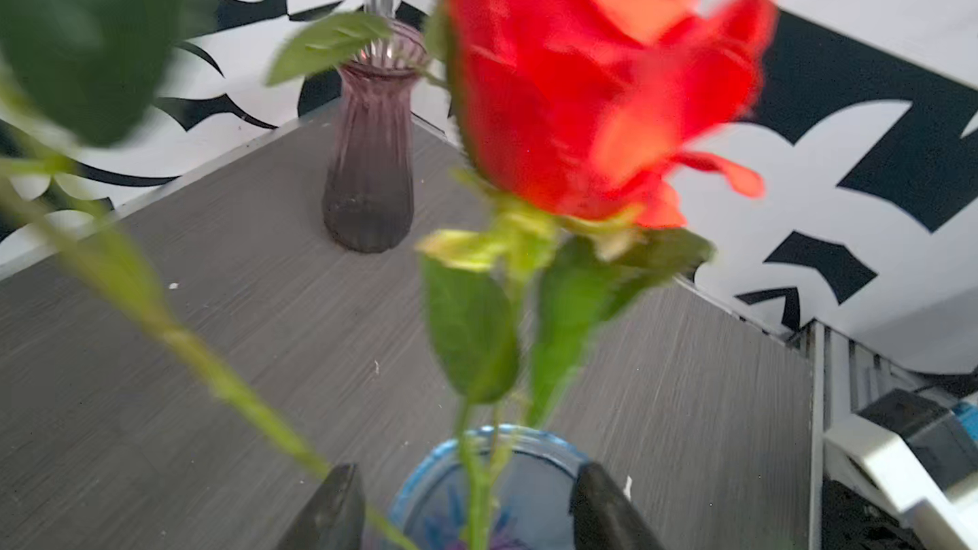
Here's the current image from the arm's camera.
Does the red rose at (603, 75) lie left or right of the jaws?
right
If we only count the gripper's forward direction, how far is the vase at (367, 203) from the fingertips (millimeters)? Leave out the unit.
380
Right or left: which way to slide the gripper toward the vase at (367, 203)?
left
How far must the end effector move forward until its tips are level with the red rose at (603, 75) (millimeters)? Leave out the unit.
25
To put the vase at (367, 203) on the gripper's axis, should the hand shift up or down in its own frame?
down
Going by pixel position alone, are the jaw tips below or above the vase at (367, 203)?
below
